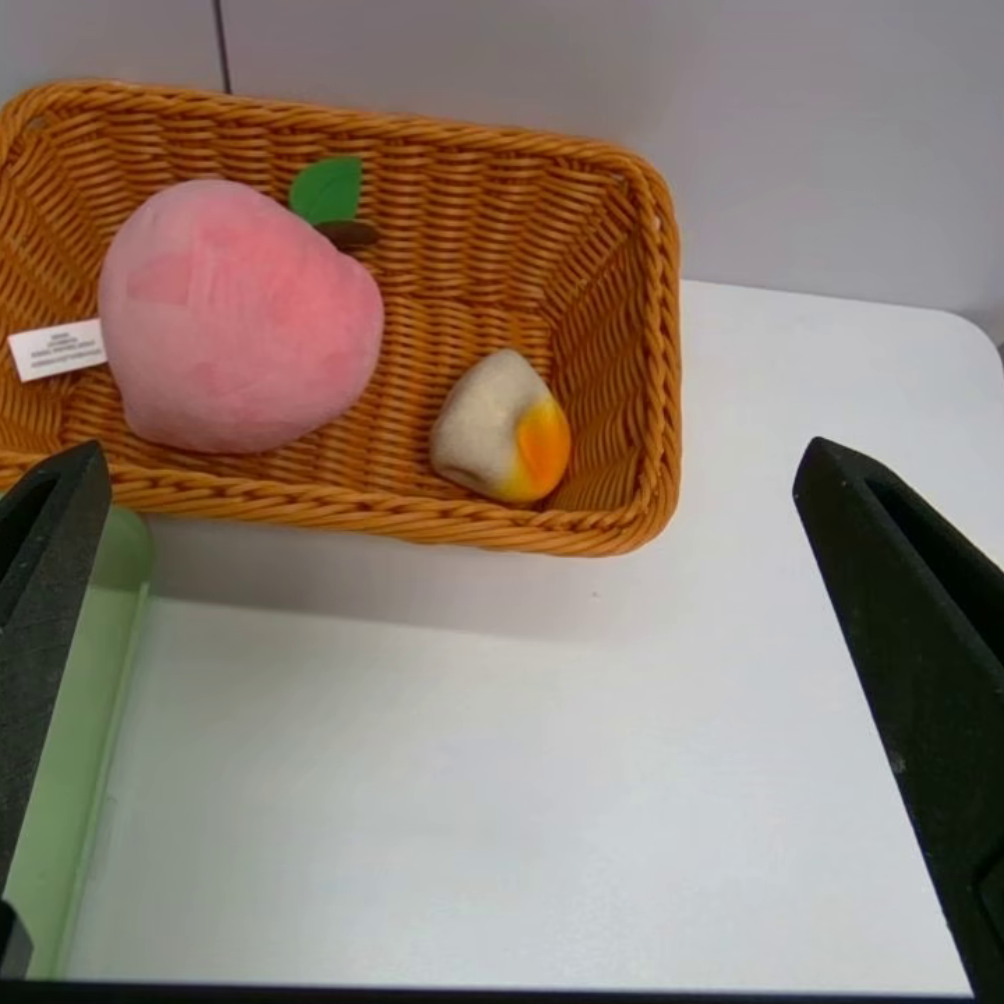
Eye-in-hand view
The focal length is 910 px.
Which is farther from the spot the photo was taken from, the soft plush peach or the orange wicker basket?
a: the soft plush peach
b: the orange wicker basket
Answer: b
Teleop here, how wide is the soft plush peach so I can set the jaws?
a: 242 millimeters
b: 349 millimeters
c: 116 millimeters
d: 167 millimeters
Answer: c
